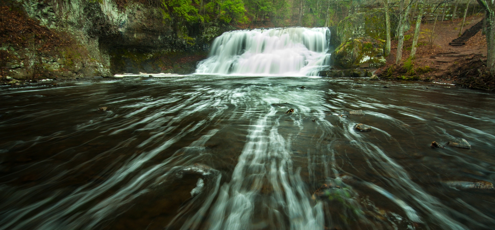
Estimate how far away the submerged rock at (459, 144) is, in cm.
255.7
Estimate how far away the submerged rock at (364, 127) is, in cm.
328.1
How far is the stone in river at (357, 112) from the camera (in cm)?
432.4
